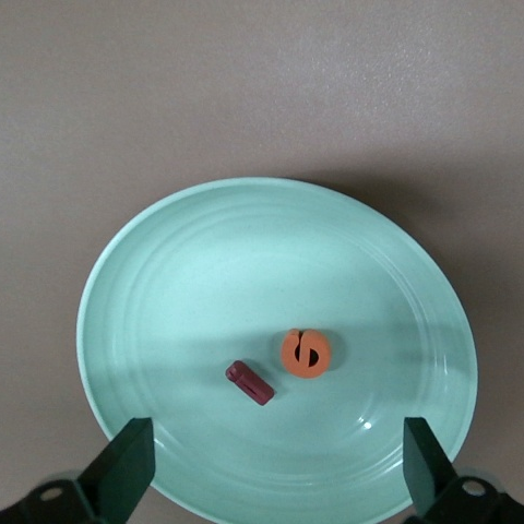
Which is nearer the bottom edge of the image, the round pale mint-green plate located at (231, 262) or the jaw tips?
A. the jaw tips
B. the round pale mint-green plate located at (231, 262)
A
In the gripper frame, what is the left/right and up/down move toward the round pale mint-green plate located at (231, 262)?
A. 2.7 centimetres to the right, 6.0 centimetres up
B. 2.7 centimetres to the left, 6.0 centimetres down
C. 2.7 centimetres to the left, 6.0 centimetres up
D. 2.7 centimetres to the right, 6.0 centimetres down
C
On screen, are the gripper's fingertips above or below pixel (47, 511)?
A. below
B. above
B
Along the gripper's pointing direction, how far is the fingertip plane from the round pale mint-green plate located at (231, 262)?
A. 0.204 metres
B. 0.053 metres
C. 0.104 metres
B
